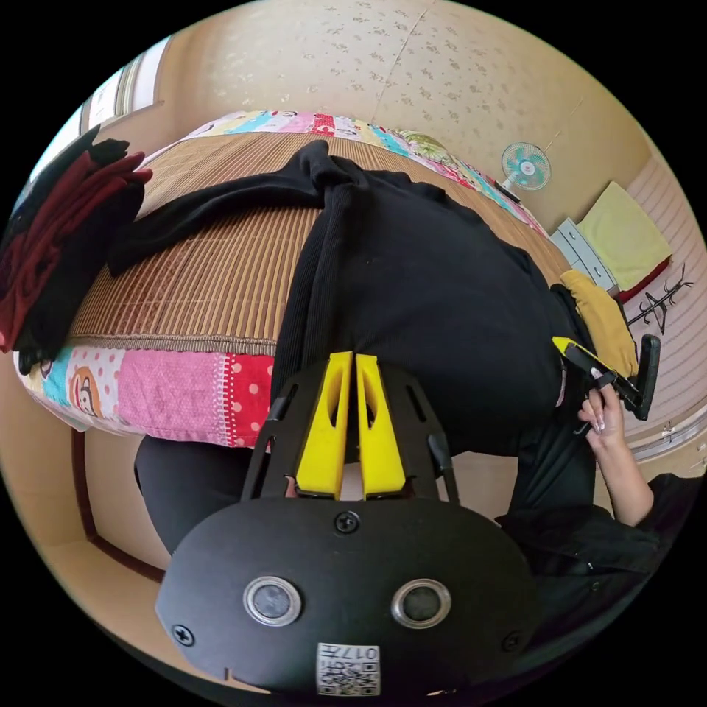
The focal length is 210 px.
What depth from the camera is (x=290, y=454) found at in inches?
2.67

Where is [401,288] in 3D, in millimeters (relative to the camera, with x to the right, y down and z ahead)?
(55, -88, 240)

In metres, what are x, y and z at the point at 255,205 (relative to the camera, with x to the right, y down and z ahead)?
(-0.151, -0.233, 0.239)

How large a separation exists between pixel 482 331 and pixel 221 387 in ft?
1.009

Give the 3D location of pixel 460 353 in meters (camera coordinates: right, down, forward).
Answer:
(0.124, -0.009, 0.228)

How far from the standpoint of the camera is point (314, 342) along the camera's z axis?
7.05 inches

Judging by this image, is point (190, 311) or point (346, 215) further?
point (346, 215)

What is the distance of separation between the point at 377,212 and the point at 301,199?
122 millimetres

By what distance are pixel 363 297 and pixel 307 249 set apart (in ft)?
0.274

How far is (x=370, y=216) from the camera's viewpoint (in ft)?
0.901

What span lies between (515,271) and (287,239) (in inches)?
17.62

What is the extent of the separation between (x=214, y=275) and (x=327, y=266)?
0.420 ft

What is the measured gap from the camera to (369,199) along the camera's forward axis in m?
0.286

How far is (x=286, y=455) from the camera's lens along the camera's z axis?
6.7 cm

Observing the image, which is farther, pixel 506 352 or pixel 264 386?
pixel 506 352

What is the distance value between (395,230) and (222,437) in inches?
13.56

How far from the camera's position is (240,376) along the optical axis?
6.33 inches

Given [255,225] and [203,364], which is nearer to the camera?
[203,364]

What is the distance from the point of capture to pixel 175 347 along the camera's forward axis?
5.84 inches

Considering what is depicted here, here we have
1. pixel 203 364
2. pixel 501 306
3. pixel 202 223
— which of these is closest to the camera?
pixel 203 364

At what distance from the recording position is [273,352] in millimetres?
176

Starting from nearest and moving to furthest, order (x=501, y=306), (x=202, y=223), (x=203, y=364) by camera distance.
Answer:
(x=203, y=364) < (x=202, y=223) < (x=501, y=306)

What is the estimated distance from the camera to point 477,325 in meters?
0.249
